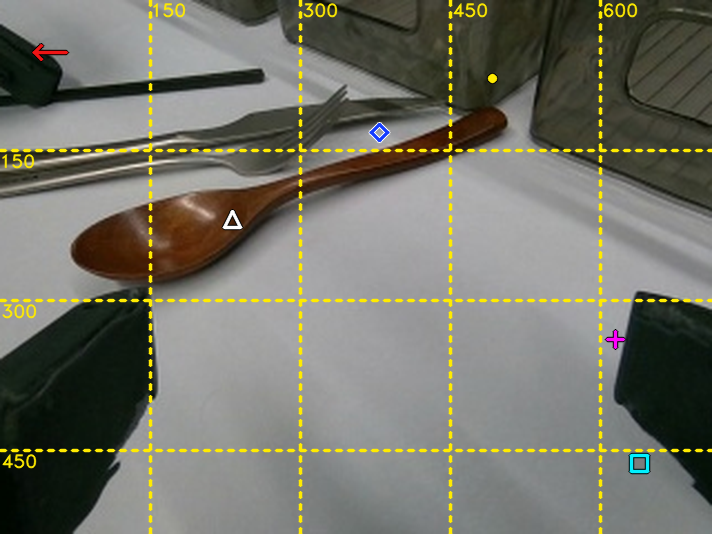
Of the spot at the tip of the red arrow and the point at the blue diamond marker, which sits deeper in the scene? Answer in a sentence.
Between the spot at the tip of the red arrow and the point at the blue diamond marker, the one lying at greater depth is the spot at the tip of the red arrow.
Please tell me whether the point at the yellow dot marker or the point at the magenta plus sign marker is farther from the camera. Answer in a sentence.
Measured from the camera, the farther of the point at the yellow dot marker and the point at the magenta plus sign marker is the point at the yellow dot marker.
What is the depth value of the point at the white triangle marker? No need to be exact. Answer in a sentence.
Judging by eye, the point at the white triangle marker is 7in from the camera.
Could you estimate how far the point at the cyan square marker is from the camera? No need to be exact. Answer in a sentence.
The point at the cyan square marker lies at roughly 5in from the camera.
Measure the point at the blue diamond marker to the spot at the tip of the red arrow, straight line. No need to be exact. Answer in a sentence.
The straight-line distance between the point at the blue diamond marker and the spot at the tip of the red arrow is 8in.
